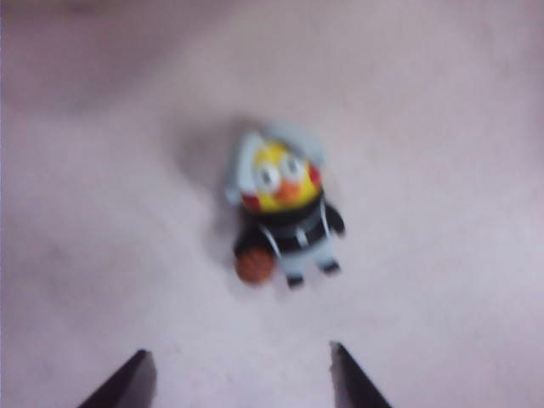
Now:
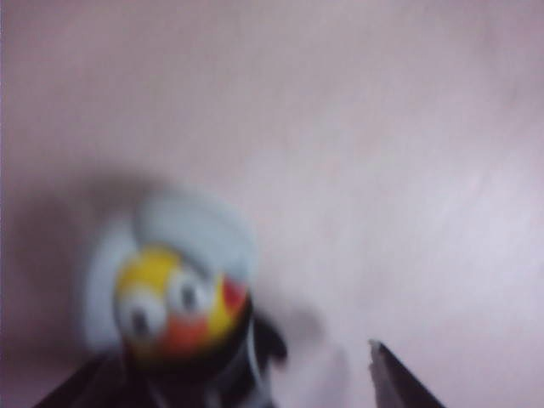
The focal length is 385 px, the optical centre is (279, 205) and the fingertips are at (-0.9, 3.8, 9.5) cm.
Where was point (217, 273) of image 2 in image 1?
[306, 161]
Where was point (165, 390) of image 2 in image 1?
[272, 228]
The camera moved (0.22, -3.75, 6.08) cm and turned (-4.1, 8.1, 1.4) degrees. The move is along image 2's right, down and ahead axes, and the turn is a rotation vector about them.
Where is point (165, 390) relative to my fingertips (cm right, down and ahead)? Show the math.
In image 1: (272, 228)
Lens distortion: small
Without the rotation = (272, 228) rotated by (4.1, -8.1, -1.4) degrees = (217, 201)
Shift in y = 201 - 390 = -189 px
Pixels from centre = 201 - 205 = -4 px
Depth = (focal length * move down - pixels from centre * move ahead) / shift = (385 * (-3.75) - (-4) * 6.08) / (-189) = (-1443.75 - (-24.32)) / (-189) = -1419.43 / (-189) = 7.5 cm
Right of the camera = (x - centre x) * depth / focal length = (165 - 279) * 7.5 / 385 = -2.2 cm
Down from the camera = (y - centre y) * depth / focal length = (390 - 205) * 7.5 / 385 = 3.6 cm
Offset = (right, down, depth) - fingertips = (-2.2, 3.6, 7.5) - (-0.9, 3.8, 9.5) = (-1.3, -0.2, -2.0) cm
Is that point where the fingertips would close? maybe
